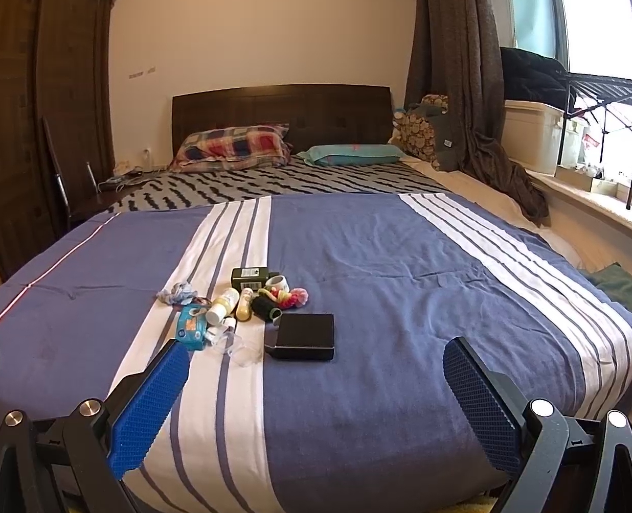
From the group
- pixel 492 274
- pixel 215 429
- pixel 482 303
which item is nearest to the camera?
pixel 215 429

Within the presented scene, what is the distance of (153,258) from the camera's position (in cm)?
65.3

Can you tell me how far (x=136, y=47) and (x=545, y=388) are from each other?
2634 millimetres

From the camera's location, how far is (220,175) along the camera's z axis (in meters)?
1.561

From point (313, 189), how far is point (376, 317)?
31.59 inches

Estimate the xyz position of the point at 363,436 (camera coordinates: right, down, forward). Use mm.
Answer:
(49, 184, 283)

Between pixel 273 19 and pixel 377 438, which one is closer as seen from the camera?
pixel 377 438

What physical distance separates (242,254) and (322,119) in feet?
5.110

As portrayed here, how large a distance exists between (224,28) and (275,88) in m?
0.598

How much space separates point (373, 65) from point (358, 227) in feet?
5.366

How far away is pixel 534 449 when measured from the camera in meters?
0.049

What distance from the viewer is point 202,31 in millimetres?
1637

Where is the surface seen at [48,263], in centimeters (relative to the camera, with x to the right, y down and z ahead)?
(-71.5, 1.9, 61.9)

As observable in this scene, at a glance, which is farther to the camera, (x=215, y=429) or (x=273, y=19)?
(x=273, y=19)

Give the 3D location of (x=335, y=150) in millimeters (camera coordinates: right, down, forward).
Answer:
(107, -573, 1646)

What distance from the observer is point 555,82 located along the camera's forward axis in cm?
100.8

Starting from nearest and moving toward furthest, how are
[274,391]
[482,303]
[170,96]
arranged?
[274,391] → [482,303] → [170,96]

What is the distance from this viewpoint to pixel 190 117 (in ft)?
5.978

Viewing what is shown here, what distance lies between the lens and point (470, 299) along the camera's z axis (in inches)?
18.99

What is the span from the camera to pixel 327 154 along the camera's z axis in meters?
1.620

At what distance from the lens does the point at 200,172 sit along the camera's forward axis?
1.605 m

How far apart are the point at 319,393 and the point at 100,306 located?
0.426 m

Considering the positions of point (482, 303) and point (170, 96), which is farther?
point (170, 96)
